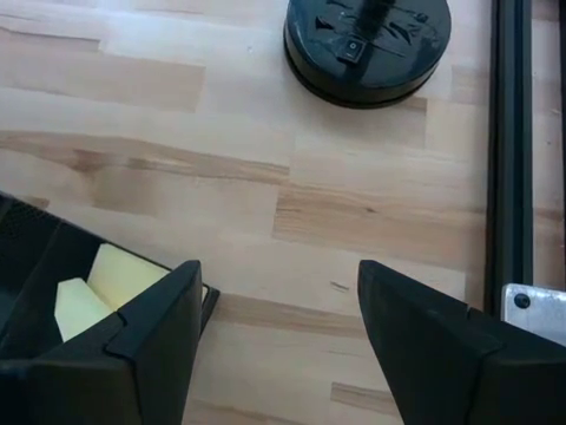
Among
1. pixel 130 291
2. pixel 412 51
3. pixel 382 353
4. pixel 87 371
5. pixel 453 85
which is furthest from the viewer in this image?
pixel 453 85

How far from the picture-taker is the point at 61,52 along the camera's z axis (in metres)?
0.314

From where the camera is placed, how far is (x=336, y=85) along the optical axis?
290 mm

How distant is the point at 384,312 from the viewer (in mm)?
92

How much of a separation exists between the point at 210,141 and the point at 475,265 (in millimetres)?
215

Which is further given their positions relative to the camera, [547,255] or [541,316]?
[547,255]

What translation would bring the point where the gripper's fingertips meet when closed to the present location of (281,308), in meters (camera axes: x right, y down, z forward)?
(-0.003, 0.049, 0.159)

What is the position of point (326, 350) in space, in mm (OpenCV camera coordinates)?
(29, 93, 263)

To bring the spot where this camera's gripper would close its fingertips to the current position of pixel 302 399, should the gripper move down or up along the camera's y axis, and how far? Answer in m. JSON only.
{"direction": "down", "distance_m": 0.105}

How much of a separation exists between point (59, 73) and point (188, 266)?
0.297m

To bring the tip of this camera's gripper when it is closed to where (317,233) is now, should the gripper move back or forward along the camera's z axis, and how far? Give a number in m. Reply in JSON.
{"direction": "forward", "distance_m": 0.174}

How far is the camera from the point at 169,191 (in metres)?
0.286

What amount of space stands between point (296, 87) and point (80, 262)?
0.682ft

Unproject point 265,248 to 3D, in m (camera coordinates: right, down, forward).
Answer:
(-0.013, 0.026, 0.279)

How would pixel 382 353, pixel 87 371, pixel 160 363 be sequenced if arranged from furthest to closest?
pixel 382 353 → pixel 160 363 → pixel 87 371

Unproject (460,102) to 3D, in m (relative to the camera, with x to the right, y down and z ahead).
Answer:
(0.140, -0.087, 0.314)

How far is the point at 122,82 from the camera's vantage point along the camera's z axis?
309 mm

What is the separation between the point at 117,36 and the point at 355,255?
0.886 ft

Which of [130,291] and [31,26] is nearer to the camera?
[130,291]

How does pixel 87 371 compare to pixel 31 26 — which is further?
pixel 31 26

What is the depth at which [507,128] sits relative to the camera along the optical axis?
0.291m

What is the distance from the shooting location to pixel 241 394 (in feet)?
0.830

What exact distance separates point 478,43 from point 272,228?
0.231 metres

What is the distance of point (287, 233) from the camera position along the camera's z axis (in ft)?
0.926

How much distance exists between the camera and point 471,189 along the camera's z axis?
0.296 m

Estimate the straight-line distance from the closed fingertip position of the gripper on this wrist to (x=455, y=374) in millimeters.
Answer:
51

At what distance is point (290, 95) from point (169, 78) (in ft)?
0.332
